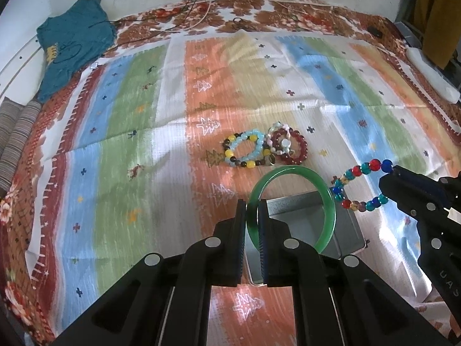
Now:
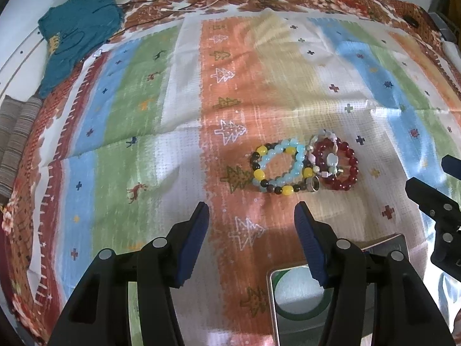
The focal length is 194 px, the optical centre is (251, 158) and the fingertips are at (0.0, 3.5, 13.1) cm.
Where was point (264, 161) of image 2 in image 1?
[233, 145]
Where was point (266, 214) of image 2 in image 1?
[235, 182]
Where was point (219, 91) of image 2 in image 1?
[200, 98]
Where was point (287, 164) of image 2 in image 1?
[251, 147]
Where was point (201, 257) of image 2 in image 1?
[186, 213]
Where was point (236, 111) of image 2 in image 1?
[212, 111]
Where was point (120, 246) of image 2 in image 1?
[120, 214]
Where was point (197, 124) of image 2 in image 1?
[183, 120]
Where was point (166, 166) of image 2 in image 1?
[160, 151]
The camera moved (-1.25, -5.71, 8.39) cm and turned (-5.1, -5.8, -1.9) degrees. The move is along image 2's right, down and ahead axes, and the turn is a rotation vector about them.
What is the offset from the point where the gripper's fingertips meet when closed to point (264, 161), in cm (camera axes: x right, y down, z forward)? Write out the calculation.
Same point in image 1: (233, 145)
Lens distortion: small
Without the rotation = (233, 145) rotated by (5.1, 5.8, 1.9) degrees = (253, 127)
Disparity in y = 127 − 161 = -34 px
Pixels from centre = 127 − 158 = -31 px
Depth = (focal length × move down − pixels from centre × move ahead) ÷ disparity = (194 × (-5.71) − (-31) × 8.39) ÷ (-34) = (-1107.74 − (-260.09)) ÷ (-34) = -847.65 ÷ (-34) = 24.9 cm
Right of the camera = (x − centre x) × depth ÷ focal length = (264 − 251) × 24.9 ÷ 194 = 1.7 cm
Down from the camera = (y − centre y) × depth ÷ focal length = (161 − 158) × 24.9 ÷ 194 = 0.4 cm
Offset = (right, down, depth) − fingertips = (1.7, 0.4, 24.9) − (0.0, 3.5, 13.1) = (1.7, -3.1, 11.8) cm
Would the fingertips close on that exact spot? no
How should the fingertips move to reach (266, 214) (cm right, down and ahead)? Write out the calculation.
Same point in image 1: (235, 182)
Lens distortion: small
Without the rotation = (235, 182) rotated by (5.1, 5.8, 1.9) degrees = (254, 164)
Disparity in y = 164 − 214 = -50 px
Pixels from centre = 164 − 158 = 6 px
Depth = (focal length × move down − pixels from centre × move ahead) ÷ disparity = (194 × (-5.71) − 6 × 8.39) ÷ (-50) = (-1107.74 − 50.34) ÷ (-50) = -1158.08 ÷ (-50) = 23.2 cm
Right of the camera = (x − centre x) × depth ÷ focal length = (266 − 251) × 23.2 ÷ 194 = 1.8 cm
Down from the camera = (y − centre y) × depth ÷ focal length = (214 − 158) × 23.2 ÷ 194 = 6.7 cm
Offset = (right, down, depth) − fingertips = (1.8, 6.7, 23.2) − (0.0, 3.5, 13.1) = (1.8, 3.2, 10.1) cm
Would the fingertips close on that exact spot? no
